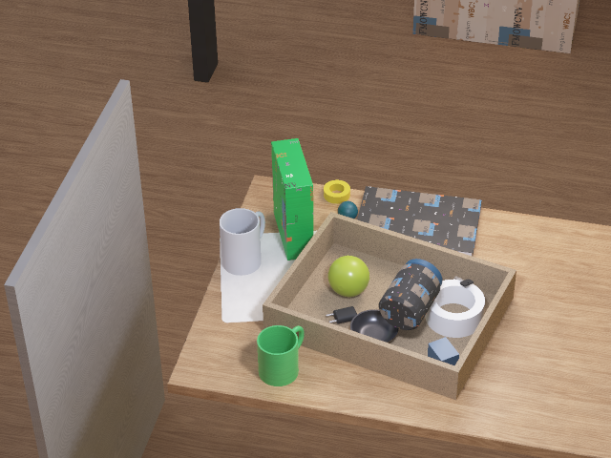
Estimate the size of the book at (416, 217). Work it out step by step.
Physical size ≈ 24.7 cm
Opposite edges: (360, 208), (476, 227)
Size in pixels = sqrt((476 - 360)^2 + (227 - 208)^2) = 118 px
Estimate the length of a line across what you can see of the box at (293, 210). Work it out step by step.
Physical size ≈ 24.2 cm
Opposite edges: (291, 139), (295, 259)
Size in pixels = sqrt((295 - 291)^2 + (259 - 139)^2) = 120 px
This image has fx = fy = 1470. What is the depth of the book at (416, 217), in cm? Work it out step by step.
Depth = focal length * physical size / size in pixels = 1470 * 24.7 / 118 = 307.7 cm
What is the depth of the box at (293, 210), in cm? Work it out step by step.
Depth = focal length * physical size / size in pixels = 1470 * 24.2 / 120 = 296.4 cm
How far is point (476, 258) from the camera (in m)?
2.878
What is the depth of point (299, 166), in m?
2.912
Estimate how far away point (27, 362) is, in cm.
278.3
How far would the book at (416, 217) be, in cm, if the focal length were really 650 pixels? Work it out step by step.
Depth = focal length * physical size / size in pixels = 650 * 24.7 / 118 = 136.1 cm
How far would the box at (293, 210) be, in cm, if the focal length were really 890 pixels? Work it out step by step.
Depth = focal length * physical size / size in pixels = 890 * 24.2 / 120 = 179.5 cm
